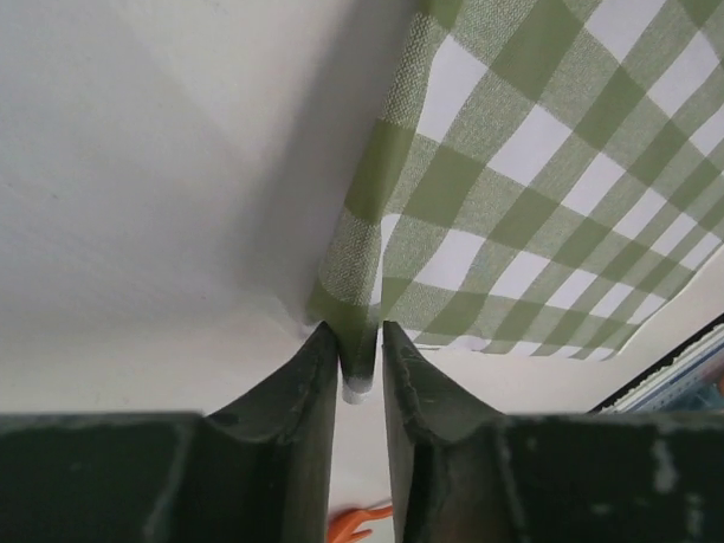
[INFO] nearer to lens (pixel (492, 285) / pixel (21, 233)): pixel (21, 233)
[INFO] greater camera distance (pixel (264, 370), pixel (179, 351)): pixel (264, 370)
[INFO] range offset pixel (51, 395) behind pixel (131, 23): 5 cm
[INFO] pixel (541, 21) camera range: 12 cm
